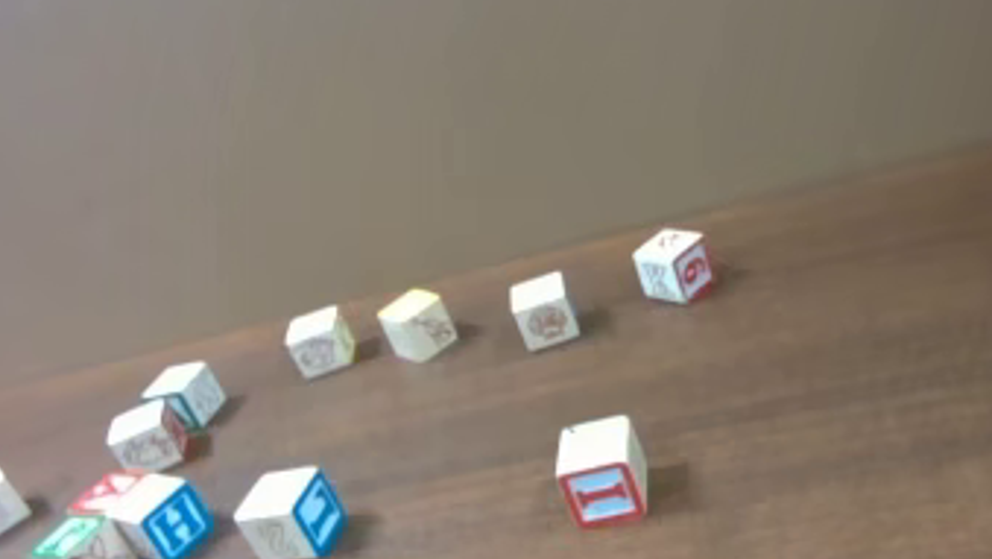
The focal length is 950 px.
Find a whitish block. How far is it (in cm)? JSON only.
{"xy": [294, 516], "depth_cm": 41.0}
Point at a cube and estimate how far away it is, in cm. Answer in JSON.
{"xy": [598, 446], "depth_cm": 38.3}
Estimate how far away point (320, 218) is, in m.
0.649
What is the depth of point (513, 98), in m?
0.600
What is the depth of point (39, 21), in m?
0.594
